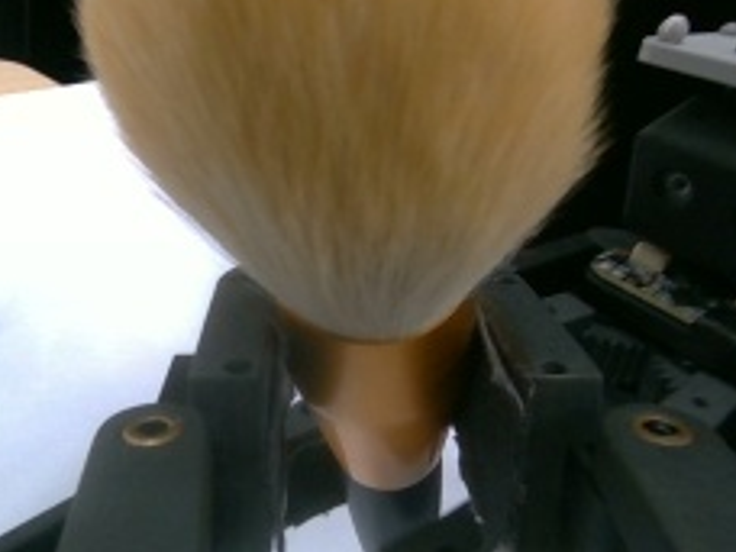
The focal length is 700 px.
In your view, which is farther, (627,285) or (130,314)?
(130,314)

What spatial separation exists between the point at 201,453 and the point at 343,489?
7.1 cm

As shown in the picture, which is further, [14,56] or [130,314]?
[14,56]

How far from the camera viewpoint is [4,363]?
10.60 inches

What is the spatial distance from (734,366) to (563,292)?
43 mm

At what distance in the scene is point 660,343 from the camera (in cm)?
17.0

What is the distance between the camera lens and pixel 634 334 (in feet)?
0.57

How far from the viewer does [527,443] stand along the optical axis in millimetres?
75

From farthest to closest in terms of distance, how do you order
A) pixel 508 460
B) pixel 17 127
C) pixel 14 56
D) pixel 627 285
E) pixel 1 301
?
pixel 14 56
pixel 17 127
pixel 1 301
pixel 627 285
pixel 508 460

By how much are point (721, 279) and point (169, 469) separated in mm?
150

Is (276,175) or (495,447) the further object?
(495,447)

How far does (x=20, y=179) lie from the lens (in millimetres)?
385

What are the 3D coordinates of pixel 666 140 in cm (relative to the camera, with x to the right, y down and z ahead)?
(6.9, -3.2, 17.1)

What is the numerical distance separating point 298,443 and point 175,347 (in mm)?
217

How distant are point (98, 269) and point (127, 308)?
33 millimetres

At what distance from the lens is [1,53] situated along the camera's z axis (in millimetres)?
1301

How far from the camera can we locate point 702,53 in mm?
170

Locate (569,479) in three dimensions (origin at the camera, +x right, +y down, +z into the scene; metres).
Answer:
(0.021, 0.021, 0.075)

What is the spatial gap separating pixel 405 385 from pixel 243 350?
0.02 m

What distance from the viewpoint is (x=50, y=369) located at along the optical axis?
0.903 ft

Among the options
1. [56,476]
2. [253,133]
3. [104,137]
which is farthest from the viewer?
[104,137]

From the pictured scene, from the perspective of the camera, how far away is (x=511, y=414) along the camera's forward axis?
0.08 metres

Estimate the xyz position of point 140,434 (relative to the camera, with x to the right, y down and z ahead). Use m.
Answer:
(-0.023, 0.016, 0.069)
